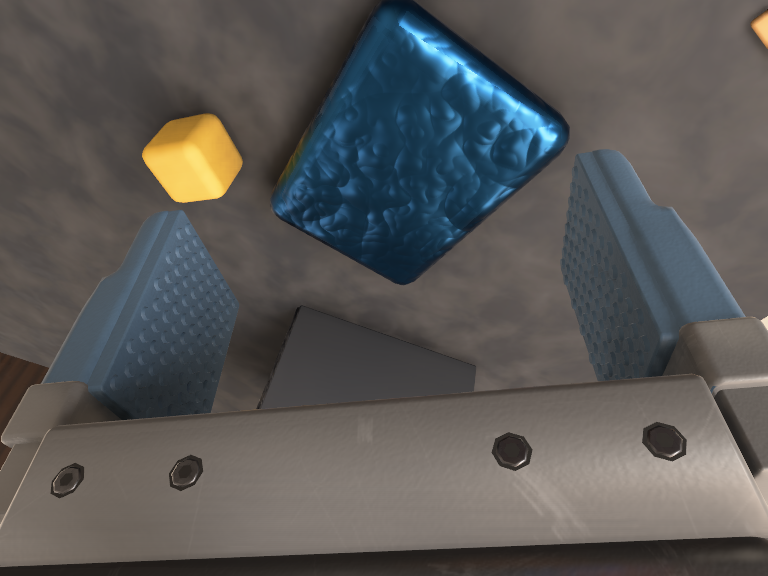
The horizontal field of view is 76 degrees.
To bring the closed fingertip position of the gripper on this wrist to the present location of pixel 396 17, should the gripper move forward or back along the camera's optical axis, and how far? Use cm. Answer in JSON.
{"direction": "forward", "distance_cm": 10.7}

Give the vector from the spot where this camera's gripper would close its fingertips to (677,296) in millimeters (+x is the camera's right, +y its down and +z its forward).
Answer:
(48, 14, -52)

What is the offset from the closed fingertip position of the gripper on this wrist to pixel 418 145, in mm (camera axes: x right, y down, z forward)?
(20, -70, 154)

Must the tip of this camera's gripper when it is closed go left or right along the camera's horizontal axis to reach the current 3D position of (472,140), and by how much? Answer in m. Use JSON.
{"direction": "right", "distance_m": 0.050}

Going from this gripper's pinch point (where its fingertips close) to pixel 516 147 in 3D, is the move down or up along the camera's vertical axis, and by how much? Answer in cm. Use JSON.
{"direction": "up", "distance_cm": 6.5}

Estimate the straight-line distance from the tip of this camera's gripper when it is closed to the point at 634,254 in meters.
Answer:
0.063

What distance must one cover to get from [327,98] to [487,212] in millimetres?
120

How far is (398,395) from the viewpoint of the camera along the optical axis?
458 millimetres

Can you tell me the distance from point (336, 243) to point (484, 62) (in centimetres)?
16.3

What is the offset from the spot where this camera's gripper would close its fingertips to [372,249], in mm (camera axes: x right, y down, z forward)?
(-8, -15, 229)

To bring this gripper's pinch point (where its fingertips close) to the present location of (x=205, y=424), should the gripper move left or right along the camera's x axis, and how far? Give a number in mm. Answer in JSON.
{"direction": "left", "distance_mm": 25}

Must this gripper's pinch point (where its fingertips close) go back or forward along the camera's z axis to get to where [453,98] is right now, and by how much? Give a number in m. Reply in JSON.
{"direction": "forward", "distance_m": 0.128}

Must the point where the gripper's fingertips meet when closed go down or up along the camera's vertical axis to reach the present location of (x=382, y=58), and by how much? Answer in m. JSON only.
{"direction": "up", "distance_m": 0.104}

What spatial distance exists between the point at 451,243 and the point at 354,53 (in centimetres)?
13.9

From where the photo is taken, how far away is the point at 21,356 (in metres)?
0.743

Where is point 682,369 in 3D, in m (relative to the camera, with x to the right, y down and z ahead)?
(0.046, 0.013, 0.076)

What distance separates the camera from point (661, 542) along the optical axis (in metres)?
0.052

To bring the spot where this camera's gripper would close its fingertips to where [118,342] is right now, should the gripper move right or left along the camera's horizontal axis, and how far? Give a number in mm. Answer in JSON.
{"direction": "left", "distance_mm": 51}

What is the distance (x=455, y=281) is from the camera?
1.354ft

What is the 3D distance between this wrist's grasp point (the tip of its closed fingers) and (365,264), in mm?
245
